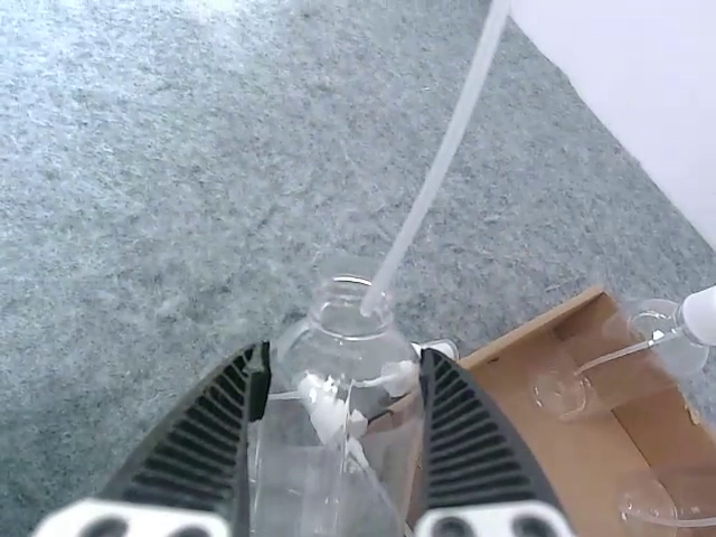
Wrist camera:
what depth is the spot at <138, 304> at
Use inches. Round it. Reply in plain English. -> Along the camera's viewing axis, the spot at <138, 304> is 10 inches out.
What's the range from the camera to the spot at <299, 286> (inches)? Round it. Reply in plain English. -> From the lens, the spot at <299, 286> is about 11 inches away.
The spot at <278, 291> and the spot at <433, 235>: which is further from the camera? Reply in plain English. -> In this photo, of the spot at <278, 291> and the spot at <433, 235>, the more distant one is the spot at <433, 235>.
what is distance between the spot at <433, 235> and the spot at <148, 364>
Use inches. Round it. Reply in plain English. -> The actual distance between the spot at <433, 235> and the spot at <148, 364> is close to 7 inches.
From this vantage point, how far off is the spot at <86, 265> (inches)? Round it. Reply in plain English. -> The distance between the lens and the spot at <86, 265> is 10 inches.
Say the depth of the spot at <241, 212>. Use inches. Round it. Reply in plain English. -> The camera's distance to the spot at <241, 212> comes out to 12 inches.
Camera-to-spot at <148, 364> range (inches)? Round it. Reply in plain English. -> Seen from the camera, the spot at <148, 364> lies at a depth of 10 inches.
